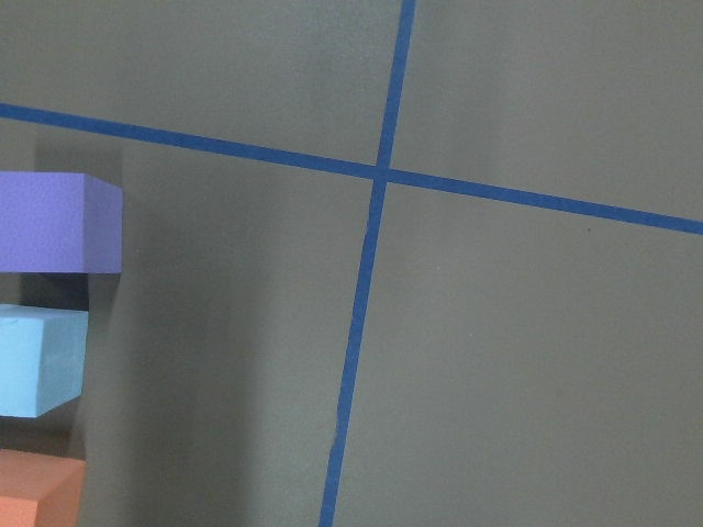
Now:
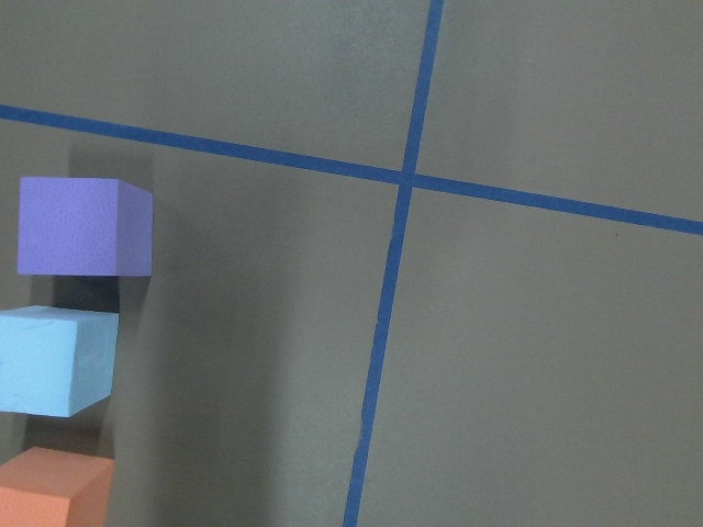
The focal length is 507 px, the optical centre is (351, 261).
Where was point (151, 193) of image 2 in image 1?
[120, 189]
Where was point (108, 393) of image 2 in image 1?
[78, 393]
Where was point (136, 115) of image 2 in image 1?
[105, 109]
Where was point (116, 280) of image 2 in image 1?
[85, 277]
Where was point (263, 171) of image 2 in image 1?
[235, 166]
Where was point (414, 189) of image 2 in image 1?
[389, 184]
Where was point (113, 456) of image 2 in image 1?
[84, 457]
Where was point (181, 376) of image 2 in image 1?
[153, 374]
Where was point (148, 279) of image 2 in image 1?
[118, 276]
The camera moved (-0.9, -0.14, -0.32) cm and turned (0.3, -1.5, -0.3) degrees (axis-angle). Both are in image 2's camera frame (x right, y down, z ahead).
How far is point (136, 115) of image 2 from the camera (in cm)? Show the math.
Match in image 1: (105, 109)
Lens distortion: small
Corrected for the turn = (105, 109) rotated by (-0.3, 1.5, 0.3) degrees = (122, 112)
Shift in x = 122 − 136 = -14 px
Pixels from centre = 122 − 351 = -229 px
Depth = (focal length × move right − pixels from centre × move ahead) ÷ shift = (507 × (-0.9) − (-229) × (-0.32)) ÷ (-14) = (-456.3 − 73.28) ÷ (-14) = -529.58 ÷ (-14) = 37.8 cm
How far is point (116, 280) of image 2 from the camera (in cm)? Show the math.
Match in image 1: (85, 277)
Lens distortion: small
Corrected for the turn = (85, 277) rotated by (-0.3, 1.5, 0.3) degrees = (102, 278)
Shift in x = 102 − 116 = -14 px
Pixels from centre = 102 − 351 = -249 px
Depth = (focal length × move right − pixels from centre × move ahead) ÷ shift = (507 × (-0.9) − (-249) × (-0.32)) ÷ (-14) = (-456.3 − 79.68) ÷ (-14) = -535.98 ÷ (-14) = 38.3 cm
